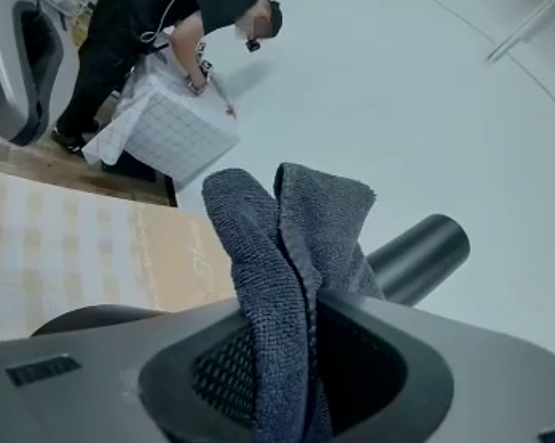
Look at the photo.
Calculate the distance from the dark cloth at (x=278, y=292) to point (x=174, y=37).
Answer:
Around 1.193 m.
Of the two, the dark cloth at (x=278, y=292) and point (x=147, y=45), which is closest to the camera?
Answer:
The dark cloth at (x=278, y=292) is closest.
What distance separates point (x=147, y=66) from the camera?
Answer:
Somewhere near 0.902 m.
